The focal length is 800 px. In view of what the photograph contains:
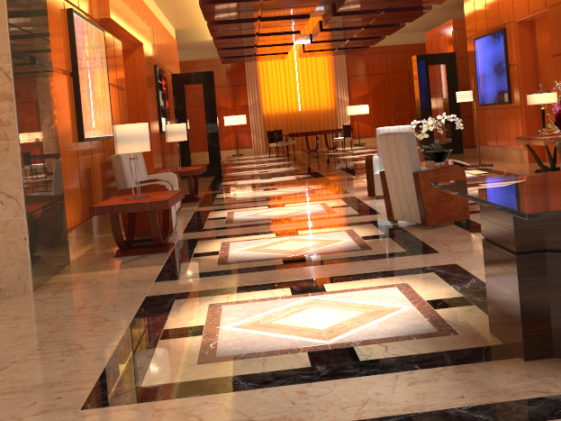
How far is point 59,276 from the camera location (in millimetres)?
7121

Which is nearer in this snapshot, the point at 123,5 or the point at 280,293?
the point at 280,293

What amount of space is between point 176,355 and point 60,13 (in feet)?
17.0

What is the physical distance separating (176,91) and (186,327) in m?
14.6

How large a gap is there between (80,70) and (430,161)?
14.5 ft

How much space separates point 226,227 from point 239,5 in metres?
6.04

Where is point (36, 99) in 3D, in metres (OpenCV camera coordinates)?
(-2.08, -0.95, 6.91)

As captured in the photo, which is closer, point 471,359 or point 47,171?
point 471,359

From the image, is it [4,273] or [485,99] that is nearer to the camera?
[4,273]

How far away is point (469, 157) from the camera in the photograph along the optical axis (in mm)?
17708

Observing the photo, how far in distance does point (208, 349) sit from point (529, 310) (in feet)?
5.60

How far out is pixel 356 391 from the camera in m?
3.48

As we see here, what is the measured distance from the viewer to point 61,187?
762 cm

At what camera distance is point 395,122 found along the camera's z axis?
30766 millimetres

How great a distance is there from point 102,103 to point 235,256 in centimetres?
377

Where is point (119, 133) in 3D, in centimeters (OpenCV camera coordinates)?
(-155, -74, 774)

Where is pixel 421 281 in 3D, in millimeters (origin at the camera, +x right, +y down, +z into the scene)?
(969, 485, 5484)

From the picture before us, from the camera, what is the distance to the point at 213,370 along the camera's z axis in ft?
13.1

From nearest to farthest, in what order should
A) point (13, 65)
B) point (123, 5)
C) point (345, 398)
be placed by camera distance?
1. point (345, 398)
2. point (13, 65)
3. point (123, 5)

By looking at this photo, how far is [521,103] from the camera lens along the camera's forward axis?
14446 millimetres

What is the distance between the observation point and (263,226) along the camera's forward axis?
9129mm

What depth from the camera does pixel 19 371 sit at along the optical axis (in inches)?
170

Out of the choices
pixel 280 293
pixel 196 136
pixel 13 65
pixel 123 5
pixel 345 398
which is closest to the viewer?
pixel 345 398
